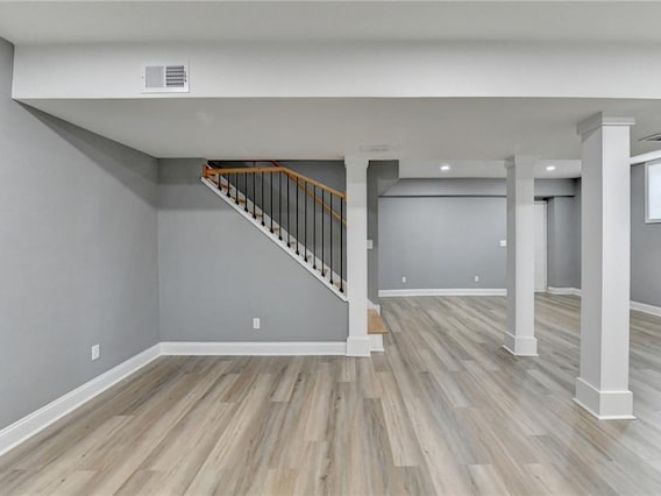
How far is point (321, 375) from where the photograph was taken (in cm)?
350

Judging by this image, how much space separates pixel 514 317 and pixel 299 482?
317 centimetres

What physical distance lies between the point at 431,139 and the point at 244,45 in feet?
5.79

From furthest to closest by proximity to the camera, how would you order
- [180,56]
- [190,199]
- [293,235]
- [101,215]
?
1. [293,235]
2. [190,199]
3. [101,215]
4. [180,56]

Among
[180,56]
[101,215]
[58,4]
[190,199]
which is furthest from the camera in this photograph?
[190,199]

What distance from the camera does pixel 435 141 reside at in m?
3.23

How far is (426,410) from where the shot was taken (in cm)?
272

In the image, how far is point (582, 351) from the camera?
2.76 metres

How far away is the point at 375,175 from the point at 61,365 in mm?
4461

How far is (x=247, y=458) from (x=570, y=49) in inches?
133

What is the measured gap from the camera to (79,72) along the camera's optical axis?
2319 mm

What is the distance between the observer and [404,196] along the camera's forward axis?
8.00 meters

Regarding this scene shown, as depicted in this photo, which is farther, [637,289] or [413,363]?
[637,289]

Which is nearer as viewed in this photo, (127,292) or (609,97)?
(609,97)

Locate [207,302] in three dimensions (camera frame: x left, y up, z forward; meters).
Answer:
(1.47, -0.65, 4.20)

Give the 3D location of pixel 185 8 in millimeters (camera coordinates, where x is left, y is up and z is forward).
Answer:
(803, 1334, 1951)

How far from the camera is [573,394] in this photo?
9.58 feet

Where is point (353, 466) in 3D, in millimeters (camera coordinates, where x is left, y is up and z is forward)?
(-143, -1323, 2072)

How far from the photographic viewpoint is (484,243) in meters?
8.17

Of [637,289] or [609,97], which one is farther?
[637,289]

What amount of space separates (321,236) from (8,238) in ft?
12.2

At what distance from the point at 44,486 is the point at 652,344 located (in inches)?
242

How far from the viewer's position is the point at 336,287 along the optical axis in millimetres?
4274
